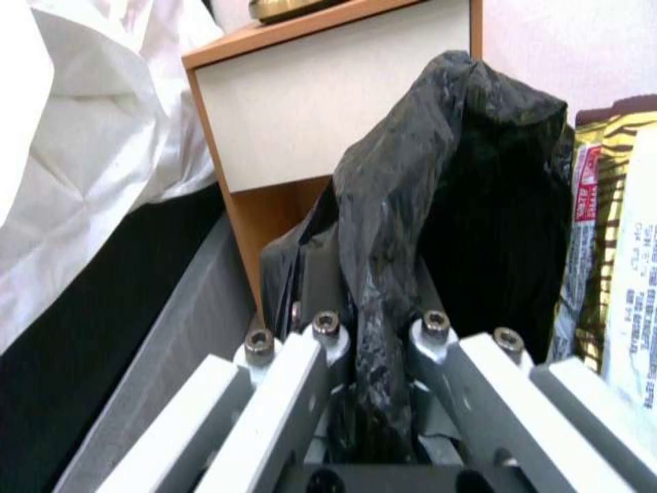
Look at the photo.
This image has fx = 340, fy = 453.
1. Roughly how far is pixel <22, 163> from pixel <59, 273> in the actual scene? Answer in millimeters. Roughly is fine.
110
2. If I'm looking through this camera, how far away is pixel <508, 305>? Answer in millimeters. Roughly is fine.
184
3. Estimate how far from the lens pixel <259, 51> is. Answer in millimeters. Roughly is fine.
443
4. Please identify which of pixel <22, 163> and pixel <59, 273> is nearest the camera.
pixel <22, 163>
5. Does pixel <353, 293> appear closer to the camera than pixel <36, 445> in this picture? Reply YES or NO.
YES
